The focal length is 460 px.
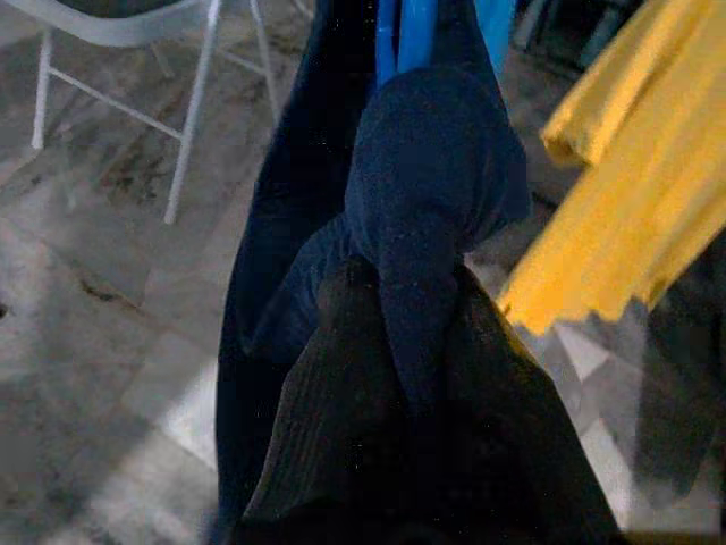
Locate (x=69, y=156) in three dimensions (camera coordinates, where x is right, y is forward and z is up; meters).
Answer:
(-0.714, 1.104, 0.273)

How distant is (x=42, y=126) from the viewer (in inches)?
42.67

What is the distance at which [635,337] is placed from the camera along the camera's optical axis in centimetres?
97.5

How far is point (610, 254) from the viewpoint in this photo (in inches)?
26.45

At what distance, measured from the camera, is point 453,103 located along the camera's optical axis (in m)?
0.078

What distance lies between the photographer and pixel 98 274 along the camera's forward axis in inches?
36.41

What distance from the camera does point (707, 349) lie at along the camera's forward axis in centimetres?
97.9

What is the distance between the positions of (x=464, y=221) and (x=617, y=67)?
47.3cm

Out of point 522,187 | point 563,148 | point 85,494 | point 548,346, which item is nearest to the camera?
point 522,187

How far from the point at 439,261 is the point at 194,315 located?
90.6 centimetres

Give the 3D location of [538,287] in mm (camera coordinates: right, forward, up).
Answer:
(260, 671, -30)

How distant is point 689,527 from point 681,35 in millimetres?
805

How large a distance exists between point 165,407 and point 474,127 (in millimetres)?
845

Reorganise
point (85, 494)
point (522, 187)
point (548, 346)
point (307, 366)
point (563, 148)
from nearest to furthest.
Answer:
point (307, 366), point (522, 187), point (563, 148), point (85, 494), point (548, 346)

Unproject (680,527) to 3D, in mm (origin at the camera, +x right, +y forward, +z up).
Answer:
(550, 784, -448)

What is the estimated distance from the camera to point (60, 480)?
0.703 metres

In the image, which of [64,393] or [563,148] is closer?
[563,148]

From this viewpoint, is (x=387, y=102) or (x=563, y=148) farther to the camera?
(x=563, y=148)

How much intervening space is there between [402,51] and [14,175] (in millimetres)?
1262

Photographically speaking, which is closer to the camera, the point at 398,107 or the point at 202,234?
the point at 398,107

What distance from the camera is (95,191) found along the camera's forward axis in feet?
3.436

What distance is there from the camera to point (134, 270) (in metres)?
0.938

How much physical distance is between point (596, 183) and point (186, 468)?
73.2cm
